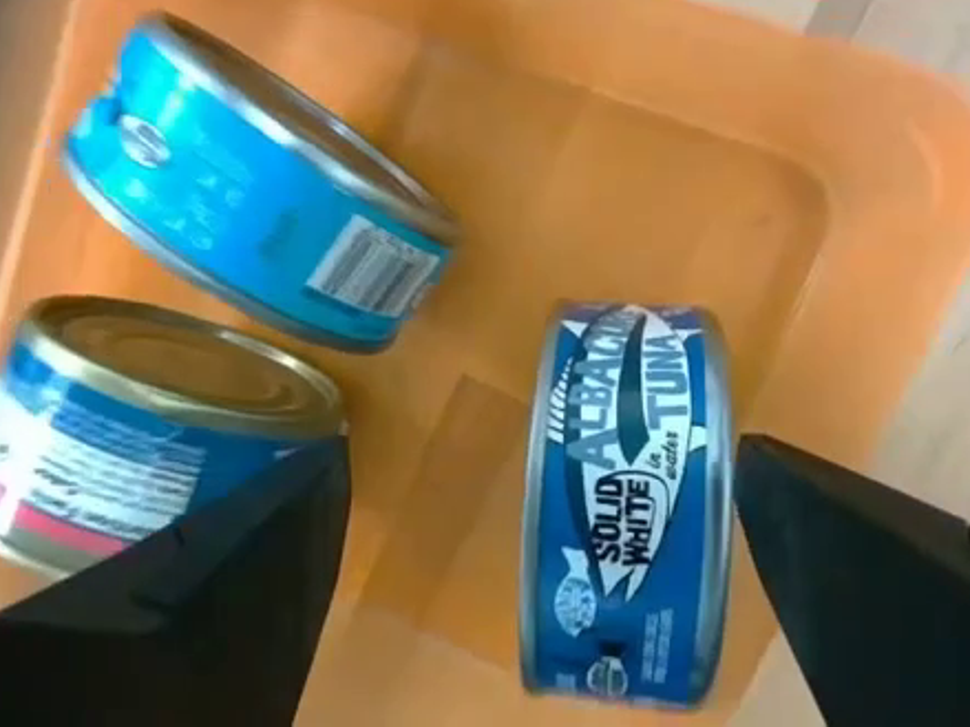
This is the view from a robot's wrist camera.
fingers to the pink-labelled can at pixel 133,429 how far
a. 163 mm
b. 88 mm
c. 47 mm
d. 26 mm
b
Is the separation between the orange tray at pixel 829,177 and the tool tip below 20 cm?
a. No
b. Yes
b
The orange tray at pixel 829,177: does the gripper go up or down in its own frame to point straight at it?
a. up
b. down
a
